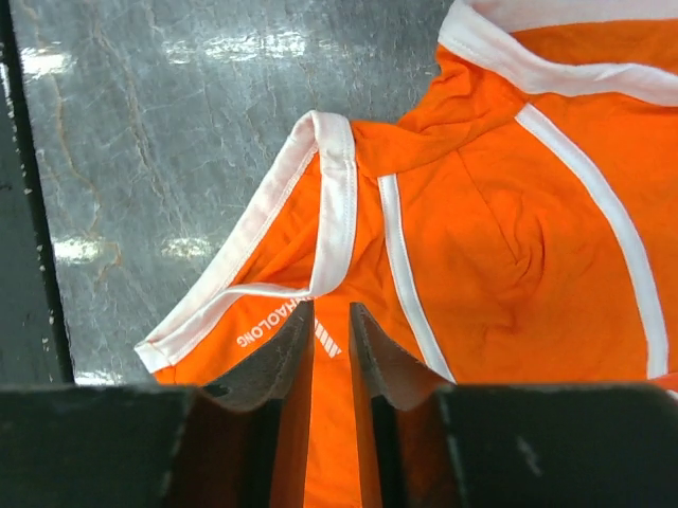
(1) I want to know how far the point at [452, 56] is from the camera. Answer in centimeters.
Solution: 17.8 centimeters
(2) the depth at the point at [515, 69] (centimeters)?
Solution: 16.7 centimeters
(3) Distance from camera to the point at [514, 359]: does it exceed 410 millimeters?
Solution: no
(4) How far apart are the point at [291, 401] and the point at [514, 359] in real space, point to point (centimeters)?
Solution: 17.5 centimeters
